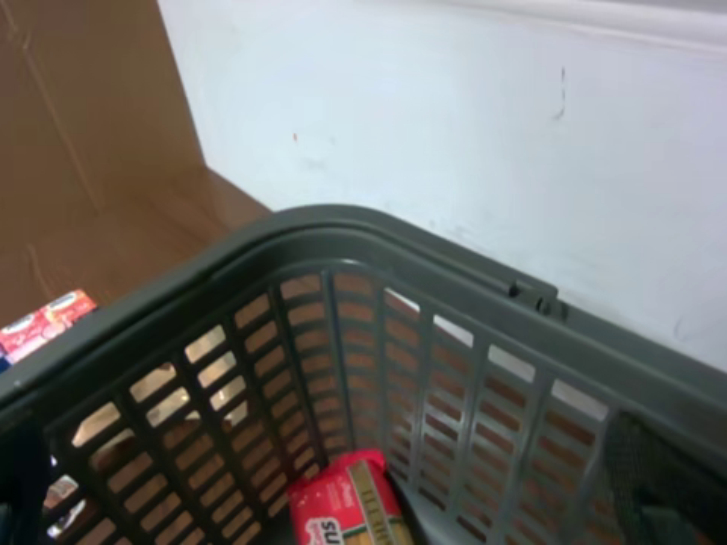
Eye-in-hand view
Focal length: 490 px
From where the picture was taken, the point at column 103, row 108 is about 30.7in away.
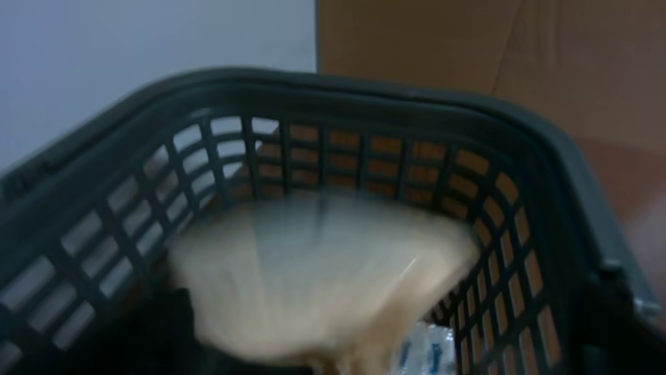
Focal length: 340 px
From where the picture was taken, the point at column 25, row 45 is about 11.2in away.
